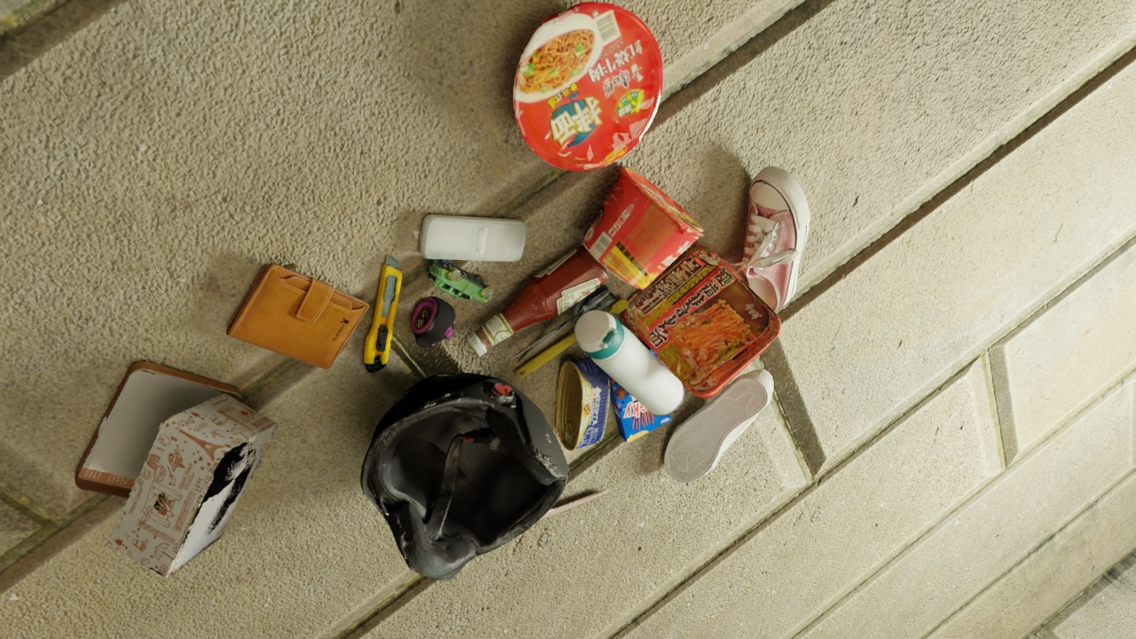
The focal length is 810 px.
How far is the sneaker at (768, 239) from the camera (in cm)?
118.3
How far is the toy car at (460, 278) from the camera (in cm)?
102.9
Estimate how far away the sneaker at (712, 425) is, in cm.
134.3
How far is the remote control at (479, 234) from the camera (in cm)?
101.9
